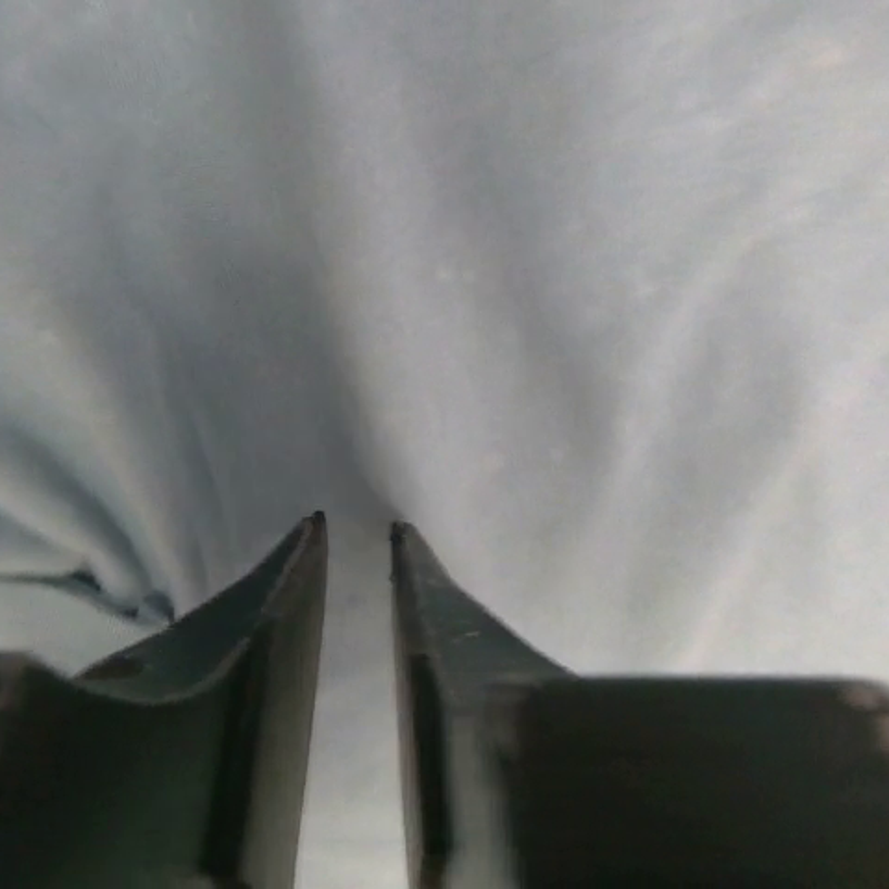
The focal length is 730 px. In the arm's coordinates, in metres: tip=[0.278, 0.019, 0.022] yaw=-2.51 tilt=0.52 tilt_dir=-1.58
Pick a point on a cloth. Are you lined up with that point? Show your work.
Cloth: at (593, 287)
Where the gripper would land: (341, 504)
Error right in the picture ≈ 0.054 m
Error up in the picture ≈ 0.046 m
Picture right, in the arm's axes = (cos(yaw), sin(yaw)) = (cos(-2.51), sin(-2.51)) = (-0.807, -0.590)
Picture up, in the arm's axes = (-sin(yaw), cos(yaw)) = (0.590, -0.807)
Move = error right × picture right + error up × picture up = 0.054 × (-0.807, -0.590) + 0.046 × (0.590, -0.807) = (-0.016, -0.069) m
Target = tip + move = (0.278, 0.019) + (-0.016, -0.069) = (0.262, -0.050) m
Distance to move = √((-0.016)² + (-0.069)²) = 0.071 m
Lined up (within 0.02 m)? 0.071 ≥ 0.02, so no
